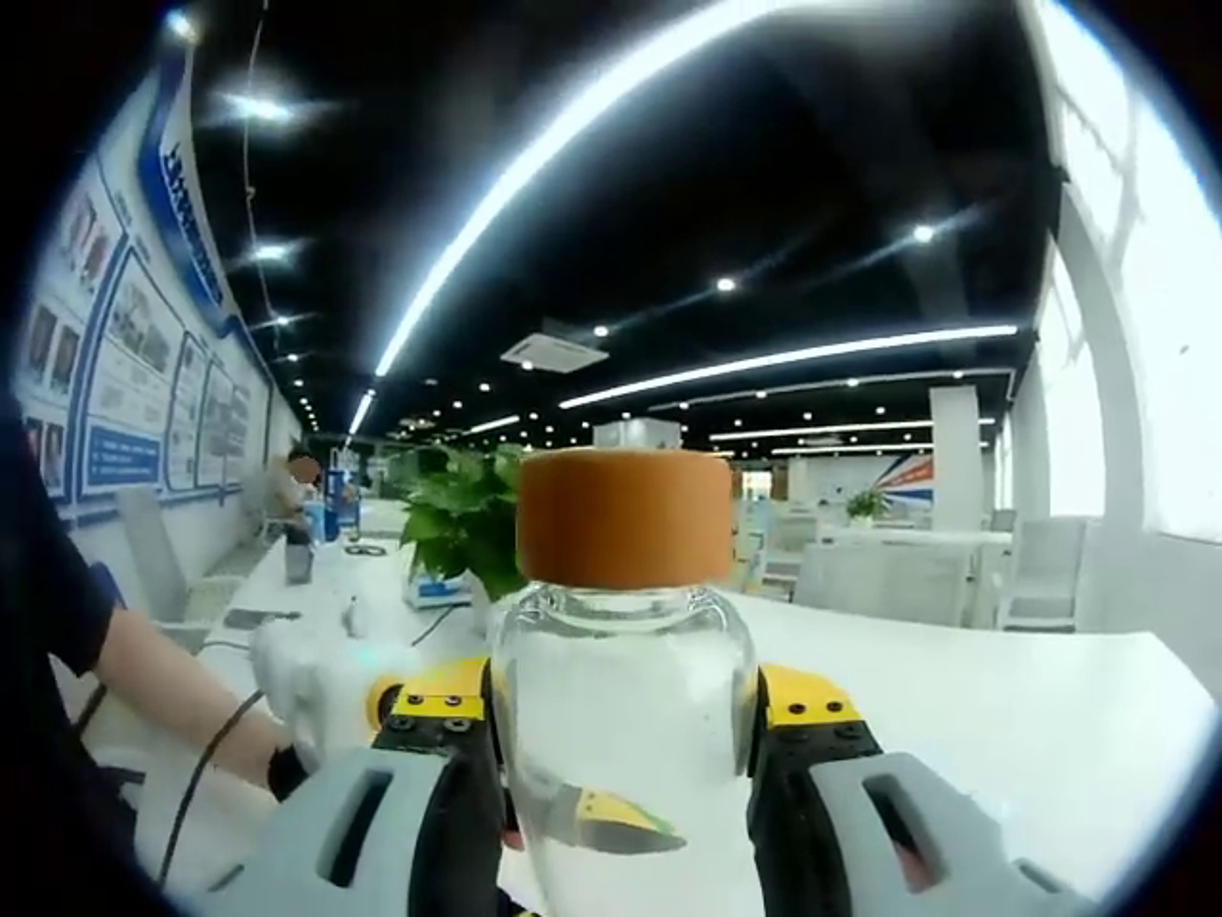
Q1. Looking at the brown lid, how wide is it? Roughly is fine. Tell me briefly.
A1. I'd estimate 3 cm.

Q2. Along the viewing direction, how far away is the brown lid? Roughly is fine. Tell me briefly.
A2. It's about 7 cm away.

Q3. What's the span of the brown lid along its longest direction? Roughly is fine. Tell me briefly.
A3. 5 cm.

